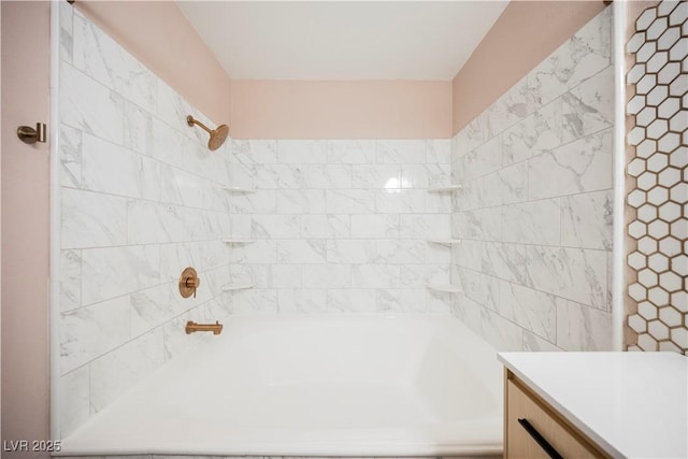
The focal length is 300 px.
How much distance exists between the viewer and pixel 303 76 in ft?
7.14

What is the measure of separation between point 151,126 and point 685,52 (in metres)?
1.75

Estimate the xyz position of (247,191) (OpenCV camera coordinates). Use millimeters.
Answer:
(-698, -273, 2150)

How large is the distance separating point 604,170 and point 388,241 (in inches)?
54.8

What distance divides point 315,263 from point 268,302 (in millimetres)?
453

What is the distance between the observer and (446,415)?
1.45 meters

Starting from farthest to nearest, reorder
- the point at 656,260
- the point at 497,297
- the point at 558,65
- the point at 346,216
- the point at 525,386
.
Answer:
1. the point at 346,216
2. the point at 497,297
3. the point at 558,65
4. the point at 656,260
5. the point at 525,386

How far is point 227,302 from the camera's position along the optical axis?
6.97ft

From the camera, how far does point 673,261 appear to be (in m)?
0.73

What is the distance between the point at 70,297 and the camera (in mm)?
899

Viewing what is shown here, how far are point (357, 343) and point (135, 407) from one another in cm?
127

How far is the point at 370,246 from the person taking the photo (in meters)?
2.20

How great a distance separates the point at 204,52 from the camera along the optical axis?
5.94 ft

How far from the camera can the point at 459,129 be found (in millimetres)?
2084

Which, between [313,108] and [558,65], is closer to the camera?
[558,65]

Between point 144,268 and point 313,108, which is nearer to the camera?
point 144,268

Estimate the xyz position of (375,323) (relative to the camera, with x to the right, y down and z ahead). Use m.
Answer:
(0.22, 0.65, 2.07)

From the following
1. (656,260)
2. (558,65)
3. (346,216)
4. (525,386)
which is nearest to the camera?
(525,386)

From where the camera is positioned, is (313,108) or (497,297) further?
(313,108)

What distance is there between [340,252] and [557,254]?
4.48 feet

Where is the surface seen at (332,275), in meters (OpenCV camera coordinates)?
(-0.08, 0.34, 2.20)

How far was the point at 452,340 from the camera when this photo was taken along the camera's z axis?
5.71ft

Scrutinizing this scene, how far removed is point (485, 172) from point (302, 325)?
151cm
